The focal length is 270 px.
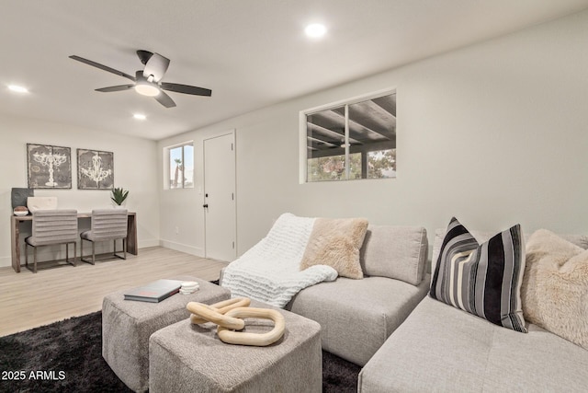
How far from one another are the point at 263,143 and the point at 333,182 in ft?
4.01

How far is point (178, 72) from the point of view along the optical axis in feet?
8.60

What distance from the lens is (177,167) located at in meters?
5.36

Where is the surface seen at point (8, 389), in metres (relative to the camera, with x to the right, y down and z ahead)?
(-1.47, 0.99, 1.39)

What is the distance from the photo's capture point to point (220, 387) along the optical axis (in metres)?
0.87

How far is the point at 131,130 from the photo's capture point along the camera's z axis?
4855 millimetres

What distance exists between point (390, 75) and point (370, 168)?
2.97 ft

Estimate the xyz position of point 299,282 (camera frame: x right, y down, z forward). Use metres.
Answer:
(0.04, 0.60, 1.89)

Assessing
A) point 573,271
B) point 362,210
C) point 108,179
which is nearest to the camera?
point 573,271

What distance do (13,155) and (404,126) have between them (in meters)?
5.47

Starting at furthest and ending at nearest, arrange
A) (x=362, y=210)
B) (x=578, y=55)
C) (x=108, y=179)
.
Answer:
1. (x=108, y=179)
2. (x=362, y=210)
3. (x=578, y=55)

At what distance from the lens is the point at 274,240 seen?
2.71m

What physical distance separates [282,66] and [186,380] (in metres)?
2.43

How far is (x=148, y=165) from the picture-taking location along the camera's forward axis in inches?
219

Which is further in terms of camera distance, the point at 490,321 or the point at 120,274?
the point at 120,274

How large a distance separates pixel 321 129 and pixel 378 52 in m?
1.13

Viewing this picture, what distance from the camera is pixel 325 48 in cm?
220

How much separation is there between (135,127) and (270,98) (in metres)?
2.79

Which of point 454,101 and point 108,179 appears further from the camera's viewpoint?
point 108,179

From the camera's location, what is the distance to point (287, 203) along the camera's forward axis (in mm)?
3375

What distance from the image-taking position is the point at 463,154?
7.13ft

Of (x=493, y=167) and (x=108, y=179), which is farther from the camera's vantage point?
(x=108, y=179)

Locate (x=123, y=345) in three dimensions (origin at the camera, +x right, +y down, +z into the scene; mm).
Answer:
(-889, 776, 1407)
